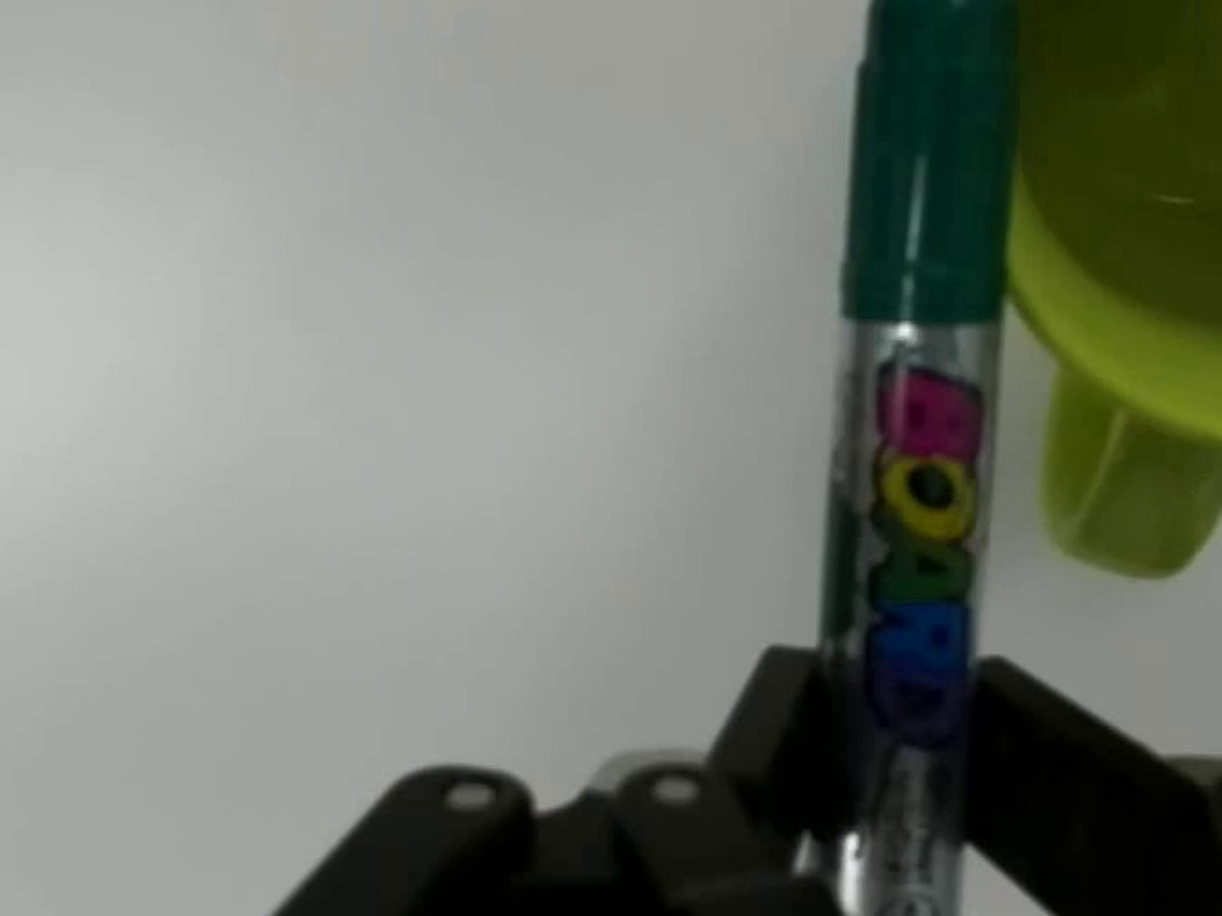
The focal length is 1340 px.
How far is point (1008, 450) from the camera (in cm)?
26.5
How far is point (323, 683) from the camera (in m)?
0.328
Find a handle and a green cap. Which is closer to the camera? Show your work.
Handle: pixel (1139, 481), depth: about 18.0 cm
Green cap: pixel (936, 71), depth: about 13.7 cm
Depths: 13.7 < 18.0
Closer: green cap
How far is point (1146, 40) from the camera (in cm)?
22.0
